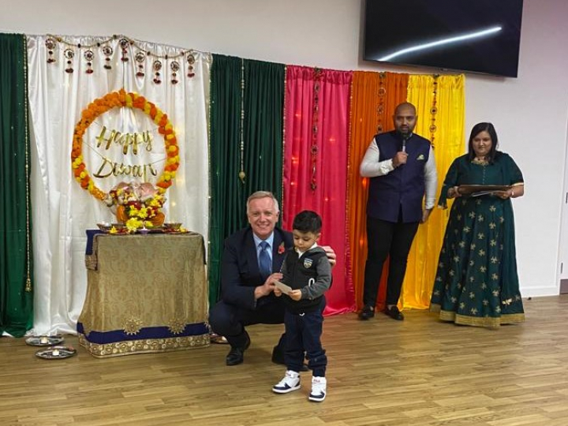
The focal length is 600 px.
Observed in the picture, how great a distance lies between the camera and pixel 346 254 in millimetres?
5052

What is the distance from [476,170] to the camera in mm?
4726

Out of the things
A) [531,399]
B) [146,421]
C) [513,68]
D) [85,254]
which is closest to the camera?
[146,421]

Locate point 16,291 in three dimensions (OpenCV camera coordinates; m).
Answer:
(-1.78, 0.52, 3.98)

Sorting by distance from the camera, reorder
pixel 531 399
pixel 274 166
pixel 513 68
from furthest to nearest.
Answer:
pixel 513 68 → pixel 274 166 → pixel 531 399

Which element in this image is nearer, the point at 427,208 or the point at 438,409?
the point at 438,409

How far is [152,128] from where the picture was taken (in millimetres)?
4343

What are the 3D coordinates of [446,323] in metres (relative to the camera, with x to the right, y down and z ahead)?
(1.28, 0.87, 4.78)

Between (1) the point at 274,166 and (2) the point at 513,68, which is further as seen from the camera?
(2) the point at 513,68

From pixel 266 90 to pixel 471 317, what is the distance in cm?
235

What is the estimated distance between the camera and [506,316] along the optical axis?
4.76 m

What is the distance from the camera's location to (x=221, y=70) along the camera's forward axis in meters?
4.50

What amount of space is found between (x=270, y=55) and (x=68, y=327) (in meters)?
2.56

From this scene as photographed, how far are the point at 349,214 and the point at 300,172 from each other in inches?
22.3

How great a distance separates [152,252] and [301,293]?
4.03 feet

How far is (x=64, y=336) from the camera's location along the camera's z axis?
4.06 meters

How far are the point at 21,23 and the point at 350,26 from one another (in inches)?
102

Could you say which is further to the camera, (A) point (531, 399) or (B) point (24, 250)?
(B) point (24, 250)

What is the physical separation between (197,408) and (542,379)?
199 centimetres

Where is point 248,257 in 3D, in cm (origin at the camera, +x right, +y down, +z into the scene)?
(-20, 25, 343)

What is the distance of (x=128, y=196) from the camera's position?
3.93m

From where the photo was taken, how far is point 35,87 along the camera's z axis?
3999 millimetres

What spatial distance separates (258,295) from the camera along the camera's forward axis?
3236 millimetres
